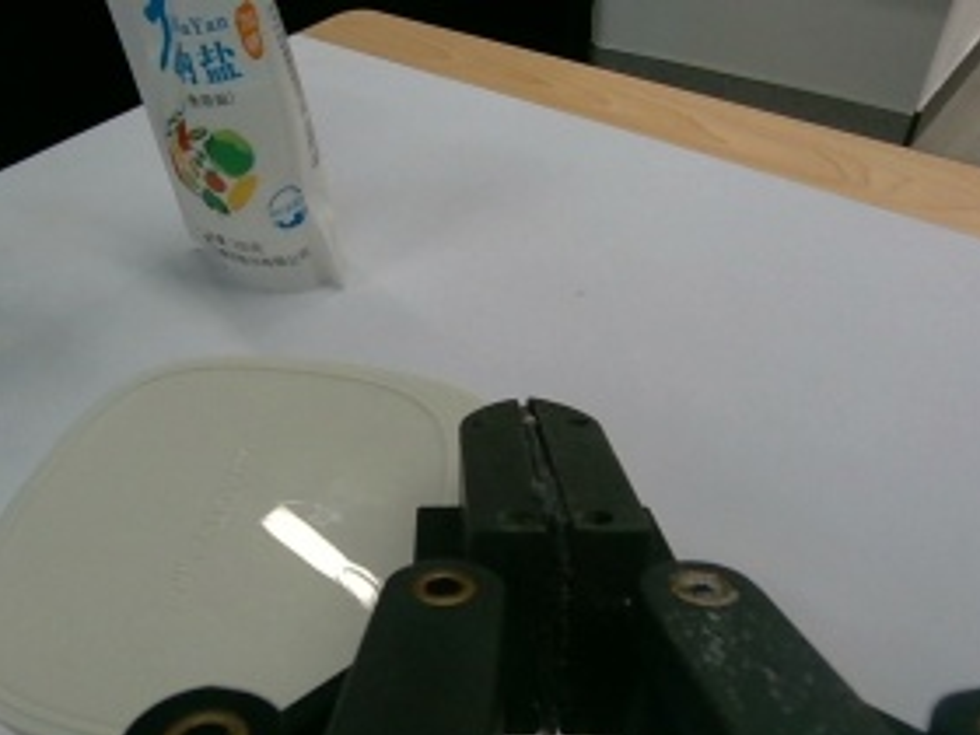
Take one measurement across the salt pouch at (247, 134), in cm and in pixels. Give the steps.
Real span: about 6.4 cm
Endpoints: (165, 163), (304, 116)
Span in pixels = sqrt((304 - 165)^2 + (163 - 116)^2) = 147 px
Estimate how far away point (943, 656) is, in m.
0.209
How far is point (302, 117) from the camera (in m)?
0.313
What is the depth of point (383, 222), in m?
0.381
